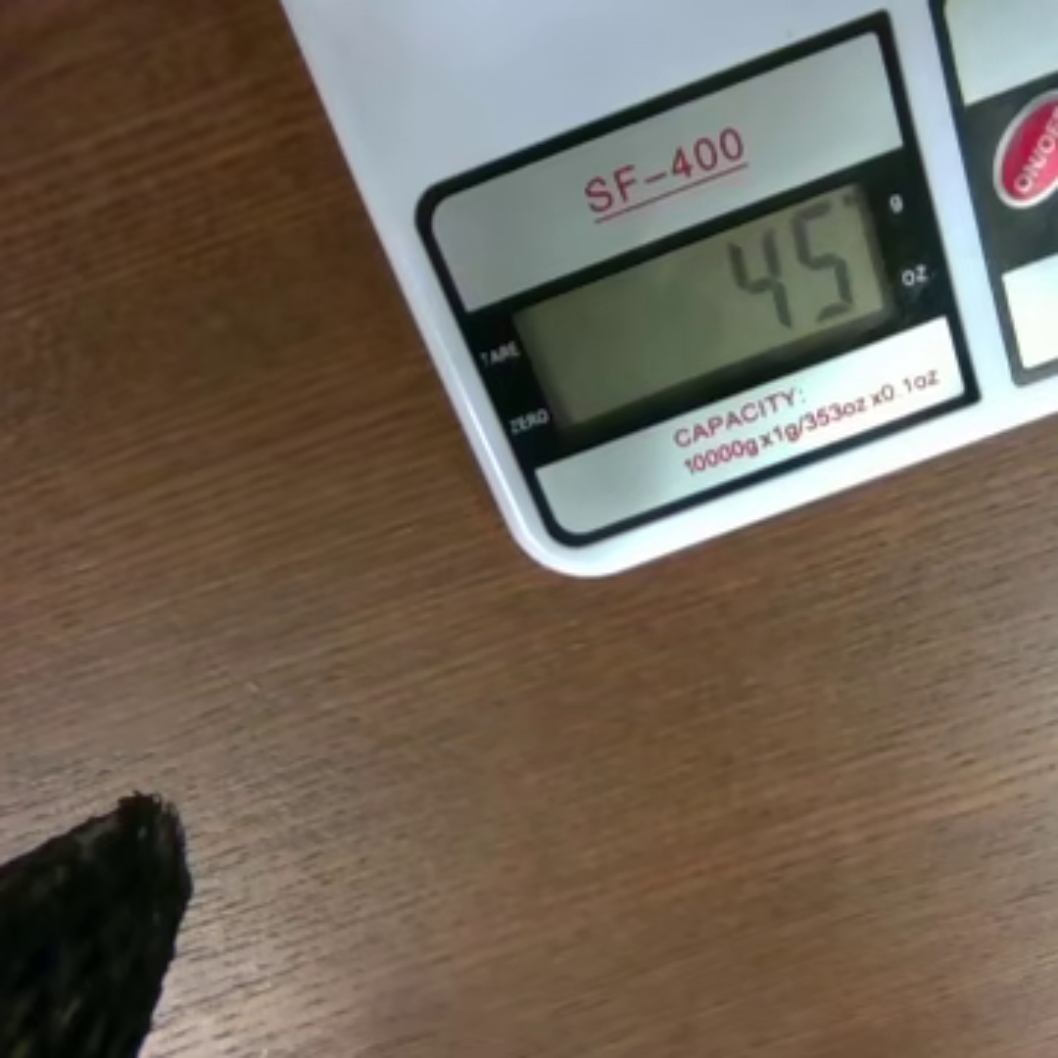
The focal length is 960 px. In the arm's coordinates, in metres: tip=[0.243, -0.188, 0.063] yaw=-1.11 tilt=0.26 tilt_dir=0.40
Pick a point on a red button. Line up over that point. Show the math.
Red button: pixel (1041, 142)
Spot straight below the gripper: (635, 638)
Error right in the image ≈ 0.057 m
Error up in the image ≈ 0.080 m
Image right, in the arm's axes = (cos(yaw), sin(yaw)) = (cos(-1.11), sin(-1.11)) = (0.445, -0.896)
Image up, in the arm's axes = (-sin(yaw), cos(yaw)) = (0.896, 0.445)
Move = error right × image right + error up × image up = 0.057 × (0.445, -0.896) + 0.080 × (0.896, 0.445) = (0.097, -0.015) m
Goal = tip + move = (0.243, -0.188) + (0.097, -0.015) = (0.340, -0.203) m
Distance to move = √(0.097² + (-0.015)²) = 0.098 m
Lined up before the move (within 0.02 m)? 0.098 ≥ 0.02, so no
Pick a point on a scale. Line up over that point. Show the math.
Scale: pixel (800, 236)
Spot straight below the gripper: (635, 638)
Error right in the image ≈ 0.023 m
Error up in the image ≈ 0.067 m
Image right, in the arm's axes = (cos(yaw), sin(yaw)) = (cos(-1.11), sin(-1.11)) = (0.445, -0.896)
Image up, in the arm's axes = (-sin(yaw), cos(yaw)) = (0.896, 0.445)
Move = error right × image right + error up × image up = 0.023 × (0.445, -0.896) + 0.067 × (0.896, 0.445) = (0.070, 0.009) m
Goal = tip + move = (0.243, -0.188) + (0.070, 0.009) = (0.313, -0.179) m
Distance to move = √(0.070² + 0.009²) = 0.071 m
Lined up before the move (within 0.02 m)? 0.071 ≥ 0.02, so no
